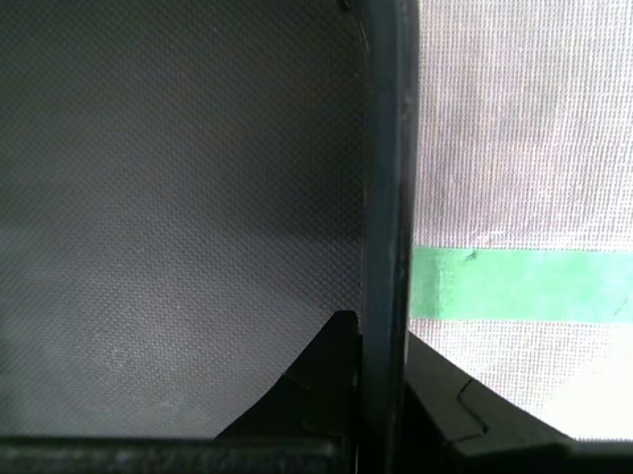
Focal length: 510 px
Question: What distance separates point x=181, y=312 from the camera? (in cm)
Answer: Roughly 14.1 centimetres.

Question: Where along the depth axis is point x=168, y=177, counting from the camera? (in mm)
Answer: Around 132 millimetres.

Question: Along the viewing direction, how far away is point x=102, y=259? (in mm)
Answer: Roughly 141 millimetres from the viewpoint.

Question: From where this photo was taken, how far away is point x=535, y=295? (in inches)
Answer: I'd say 5.0 inches.

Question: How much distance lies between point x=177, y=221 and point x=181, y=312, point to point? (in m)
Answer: Estimated: 0.026 metres.

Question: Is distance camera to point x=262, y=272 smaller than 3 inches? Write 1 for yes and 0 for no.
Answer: 0

